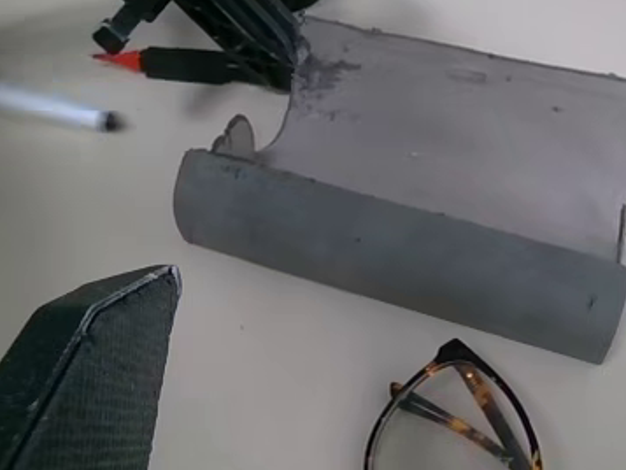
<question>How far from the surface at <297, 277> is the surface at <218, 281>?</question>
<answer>About 1 inch, straight-line.</answer>
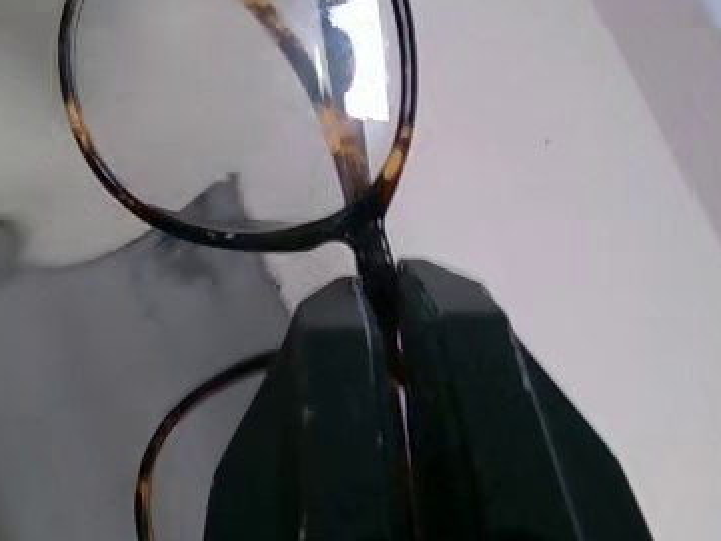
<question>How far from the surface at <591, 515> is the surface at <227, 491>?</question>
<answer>About 1 inch, straight-line.</answer>
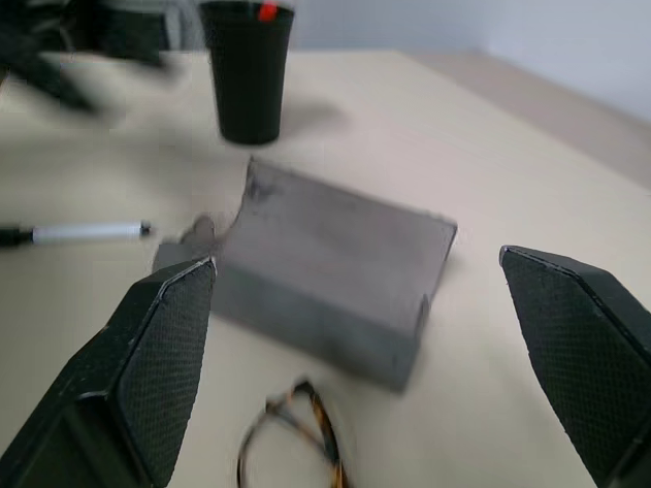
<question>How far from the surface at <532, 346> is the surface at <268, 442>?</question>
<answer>About 5 inches, straight-line.</answer>
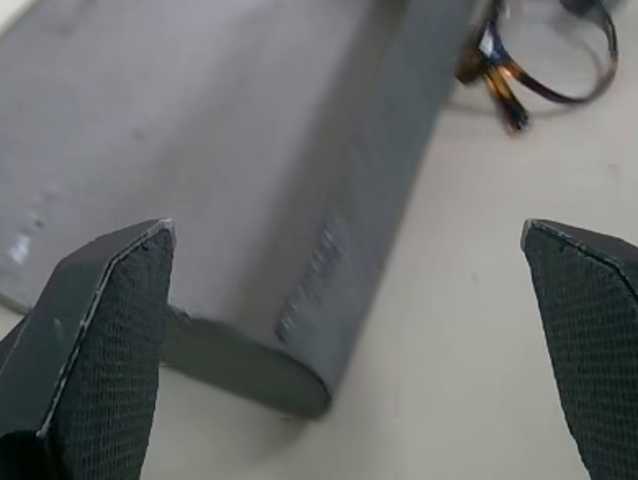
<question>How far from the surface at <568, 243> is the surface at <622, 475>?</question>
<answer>About 1 inch, straight-line.</answer>
